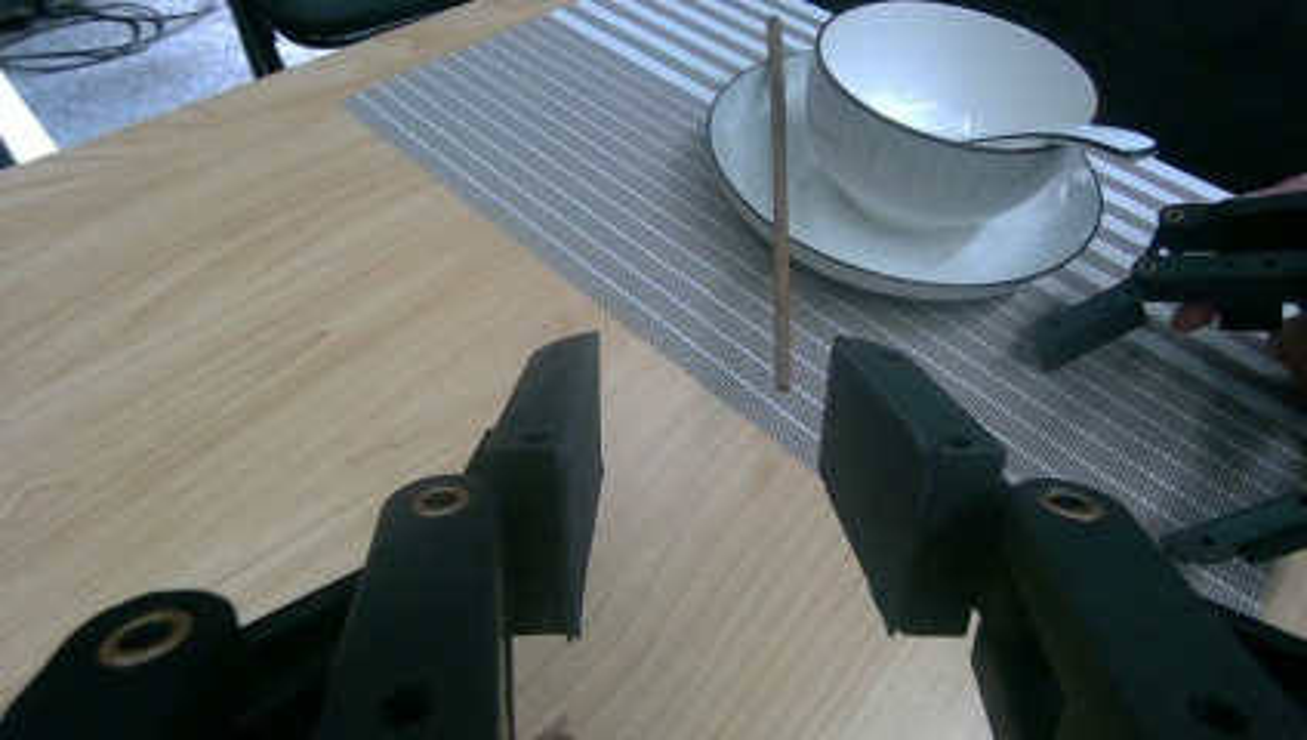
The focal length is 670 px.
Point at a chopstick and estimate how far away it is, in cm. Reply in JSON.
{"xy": [778, 131], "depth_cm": 30.0}
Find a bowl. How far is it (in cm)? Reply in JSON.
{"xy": [932, 75], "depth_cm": 30.9}
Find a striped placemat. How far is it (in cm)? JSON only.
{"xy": [550, 118], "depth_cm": 35.8}
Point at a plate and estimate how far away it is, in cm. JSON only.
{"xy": [969, 263], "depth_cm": 29.4}
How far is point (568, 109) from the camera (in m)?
0.36
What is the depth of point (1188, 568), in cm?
22.2
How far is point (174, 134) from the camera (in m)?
0.34
